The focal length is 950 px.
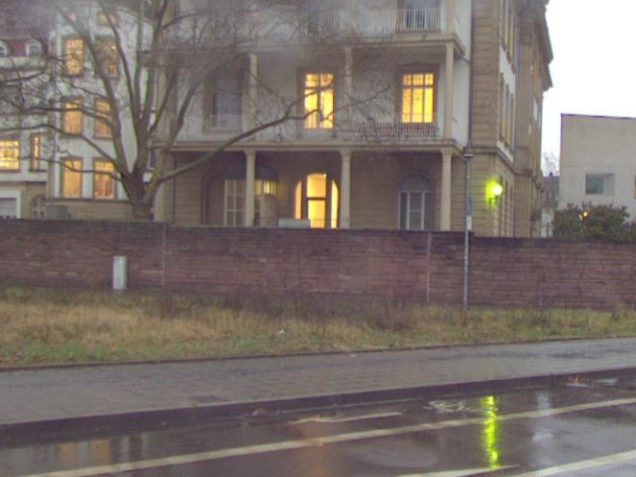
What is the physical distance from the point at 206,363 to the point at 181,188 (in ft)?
114

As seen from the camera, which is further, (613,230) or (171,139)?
(171,139)

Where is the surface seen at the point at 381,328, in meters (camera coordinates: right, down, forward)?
(1.18, 1.60, 17.50)

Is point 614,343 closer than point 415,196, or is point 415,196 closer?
point 614,343

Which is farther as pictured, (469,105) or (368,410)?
(469,105)

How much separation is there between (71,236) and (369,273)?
11.0 meters

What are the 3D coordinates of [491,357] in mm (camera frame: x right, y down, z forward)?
(2691, 1769, 14656)

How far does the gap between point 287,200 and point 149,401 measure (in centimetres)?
3571

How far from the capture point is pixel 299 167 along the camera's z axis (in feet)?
148

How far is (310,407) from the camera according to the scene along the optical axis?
34.9ft

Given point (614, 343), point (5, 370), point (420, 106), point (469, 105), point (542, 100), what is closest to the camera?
point (5, 370)

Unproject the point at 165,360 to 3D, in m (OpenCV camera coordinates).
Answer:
(-2.04, 1.58, 12.79)

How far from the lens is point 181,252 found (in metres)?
32.8

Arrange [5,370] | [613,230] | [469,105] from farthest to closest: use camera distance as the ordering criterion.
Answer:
[469,105], [613,230], [5,370]

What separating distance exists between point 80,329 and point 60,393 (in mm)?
4300

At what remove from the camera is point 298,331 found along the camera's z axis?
16117mm

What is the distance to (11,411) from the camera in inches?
353

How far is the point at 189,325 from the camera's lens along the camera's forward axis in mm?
15765

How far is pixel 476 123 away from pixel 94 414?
35622 millimetres

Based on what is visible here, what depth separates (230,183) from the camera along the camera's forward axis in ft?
144

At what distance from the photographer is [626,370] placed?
14.7 m

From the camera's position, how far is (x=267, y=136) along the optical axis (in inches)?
1683

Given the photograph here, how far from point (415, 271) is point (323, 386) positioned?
19673 mm
